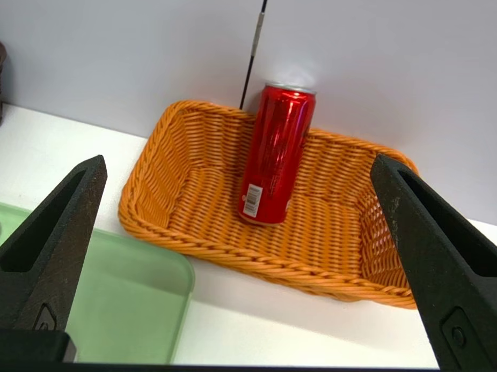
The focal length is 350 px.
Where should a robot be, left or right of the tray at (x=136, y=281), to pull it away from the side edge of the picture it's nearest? Right.
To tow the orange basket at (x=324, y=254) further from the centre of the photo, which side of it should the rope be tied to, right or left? Right.
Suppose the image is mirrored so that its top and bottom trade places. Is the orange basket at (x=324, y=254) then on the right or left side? Right.
